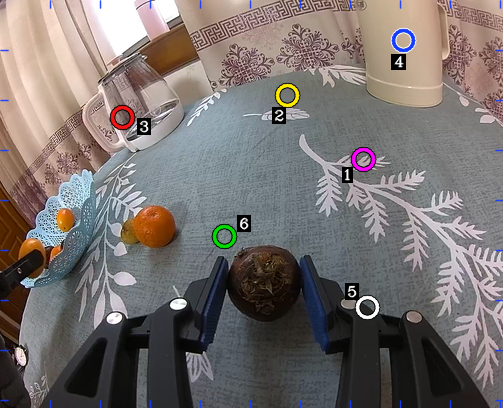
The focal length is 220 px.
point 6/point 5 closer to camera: Point 5
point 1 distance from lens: 17.6 cm
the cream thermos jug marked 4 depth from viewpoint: 16.3 cm
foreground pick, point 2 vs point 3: Point 2
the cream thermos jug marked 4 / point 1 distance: 17.9 cm
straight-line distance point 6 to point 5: 12.7 cm
